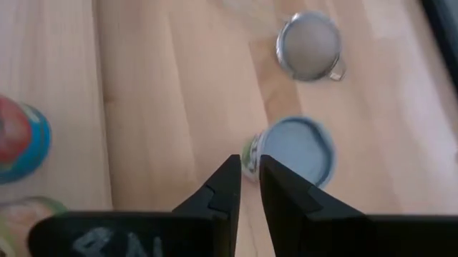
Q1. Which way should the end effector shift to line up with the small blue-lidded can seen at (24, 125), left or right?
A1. Left

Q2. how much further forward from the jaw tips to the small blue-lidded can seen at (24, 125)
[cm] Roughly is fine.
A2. 5 cm

